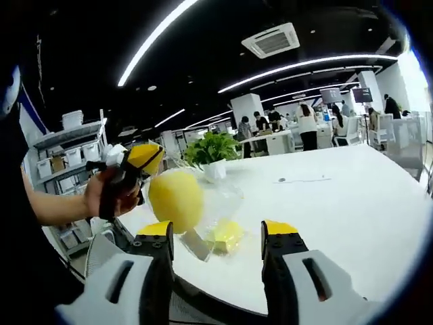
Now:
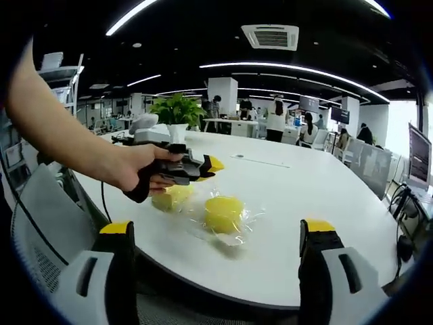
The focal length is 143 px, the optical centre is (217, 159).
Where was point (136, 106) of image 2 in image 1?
[169, 144]
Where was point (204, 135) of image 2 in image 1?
[243, 162]
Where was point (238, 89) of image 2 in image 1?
[262, 102]
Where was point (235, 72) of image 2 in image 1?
[252, 86]
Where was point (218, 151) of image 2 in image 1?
[260, 179]
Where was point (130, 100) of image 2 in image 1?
[162, 139]
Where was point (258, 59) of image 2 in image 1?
[269, 67]
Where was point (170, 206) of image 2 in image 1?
[226, 250]
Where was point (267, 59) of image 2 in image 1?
[277, 64]
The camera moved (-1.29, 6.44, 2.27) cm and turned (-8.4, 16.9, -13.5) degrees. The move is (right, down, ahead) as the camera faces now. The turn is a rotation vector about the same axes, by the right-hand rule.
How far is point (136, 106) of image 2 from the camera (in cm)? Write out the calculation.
In image 1: (169, 144)
Lens distortion: too large to triangulate
Depth ≈ 542.5 cm
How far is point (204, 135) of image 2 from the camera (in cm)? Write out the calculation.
In image 1: (243, 162)
Lens distortion: small
Without the rotation = (243, 162) rotated by (8.4, -16.9, 13.5) degrees = (202, 142)
Disparity in y = 142 - 135 = 7 px, too small to triangulate
Depth ≈ 124.8 cm
